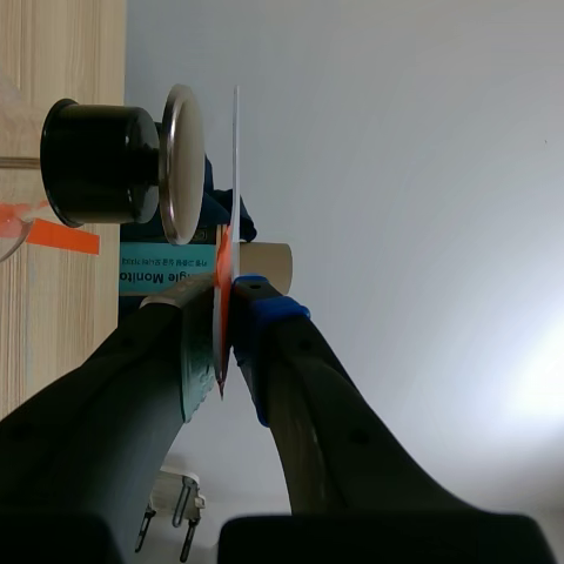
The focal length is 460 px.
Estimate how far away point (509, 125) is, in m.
1.035
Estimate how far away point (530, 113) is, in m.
1.016
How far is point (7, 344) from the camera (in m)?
0.325
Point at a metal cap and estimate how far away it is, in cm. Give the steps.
Location: (180, 140)
Endpoints: (181, 86), (181, 243)
Size in pixels = 243 - 86 = 157 px
Real size ≈ 4.8 cm
Depth = focal length × real size / size in pixels = 460 × 4.8 / 157 = 14.1 cm
